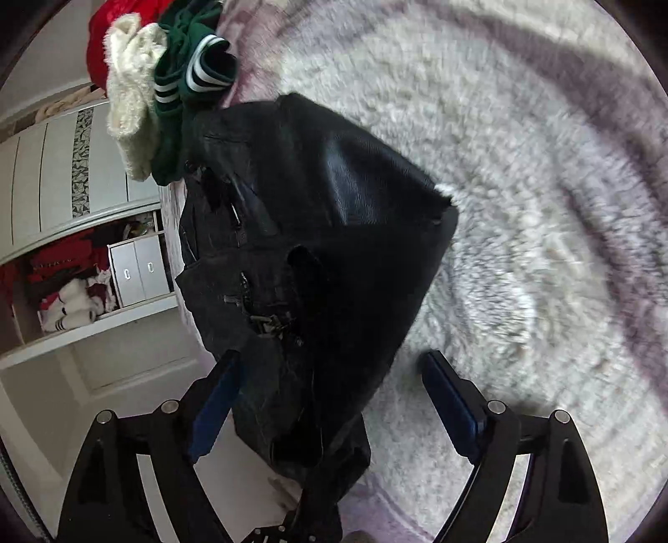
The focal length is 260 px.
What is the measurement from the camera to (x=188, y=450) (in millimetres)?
50

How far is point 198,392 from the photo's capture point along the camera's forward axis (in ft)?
0.241

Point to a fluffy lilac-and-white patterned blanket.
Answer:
(522, 209)

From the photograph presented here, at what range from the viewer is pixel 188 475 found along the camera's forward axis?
0.133 feet

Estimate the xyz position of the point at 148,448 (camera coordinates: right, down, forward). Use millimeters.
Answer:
(-51, 46, 48)

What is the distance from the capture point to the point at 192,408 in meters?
0.064

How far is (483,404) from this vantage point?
2.49 inches

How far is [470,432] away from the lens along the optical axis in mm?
57

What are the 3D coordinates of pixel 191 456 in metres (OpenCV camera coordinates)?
(-0.037, 0.046, 0.050)

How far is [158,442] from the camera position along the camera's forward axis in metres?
0.047

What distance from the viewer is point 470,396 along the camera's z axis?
2.71 inches
